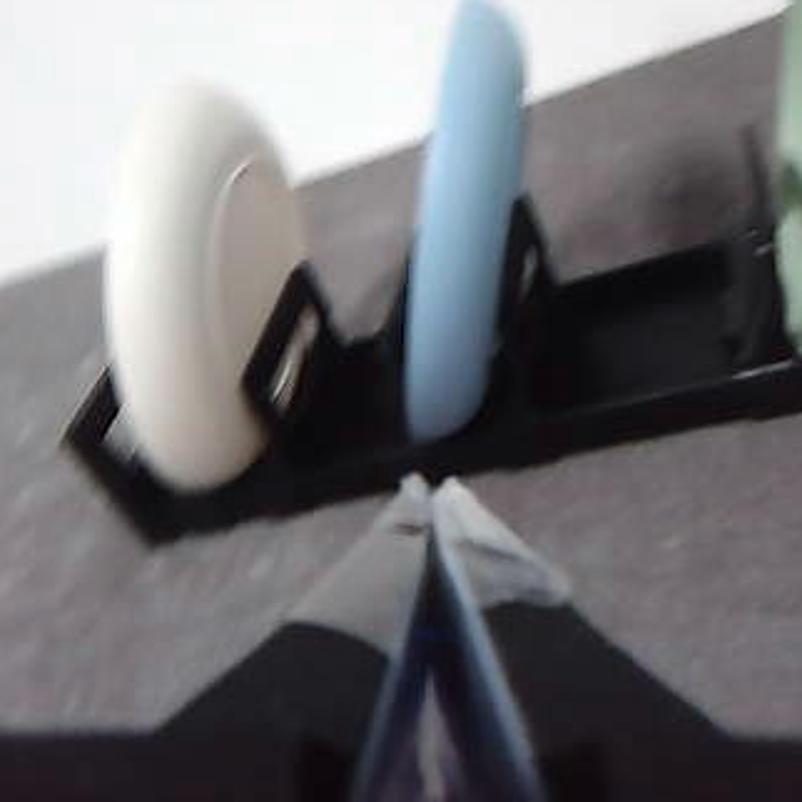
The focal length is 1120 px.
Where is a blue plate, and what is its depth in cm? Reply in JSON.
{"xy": [476, 143], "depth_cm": 40.1}
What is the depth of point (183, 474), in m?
0.503
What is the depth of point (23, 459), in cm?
71.0
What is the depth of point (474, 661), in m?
0.095
